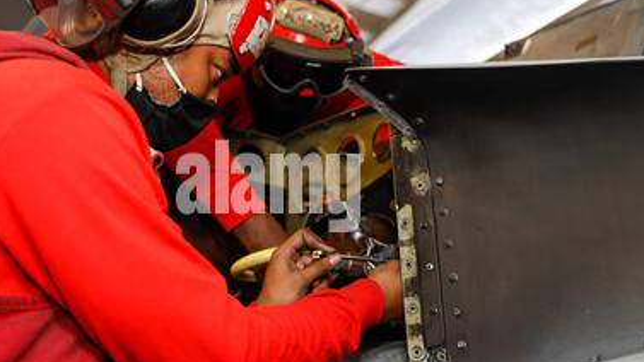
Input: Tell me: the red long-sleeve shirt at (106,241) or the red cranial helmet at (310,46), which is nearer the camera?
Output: red long-sleeve shirt
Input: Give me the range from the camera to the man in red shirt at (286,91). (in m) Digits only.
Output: 2.37
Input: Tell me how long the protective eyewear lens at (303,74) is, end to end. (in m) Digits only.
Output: 0.17
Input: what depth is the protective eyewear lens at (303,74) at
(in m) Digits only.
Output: 2.36
